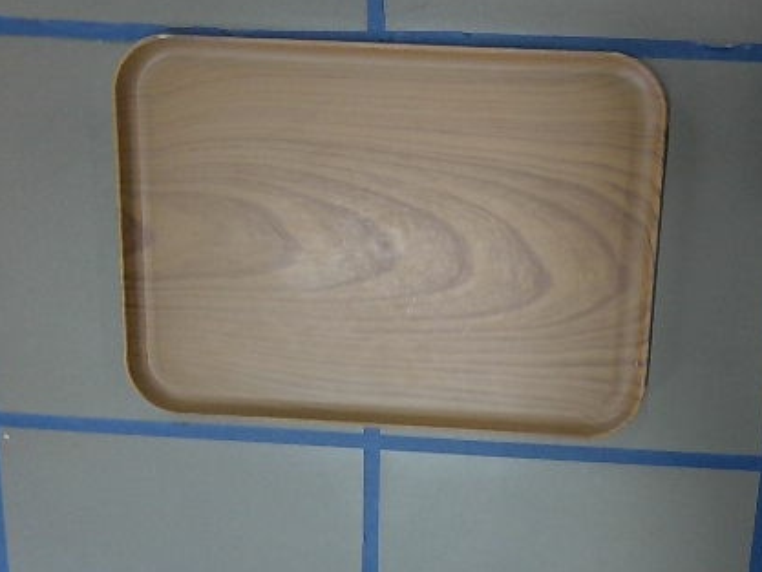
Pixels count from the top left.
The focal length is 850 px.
the tray est. width ... 22.3 cm
the tray maximum length ... 31.3 cm
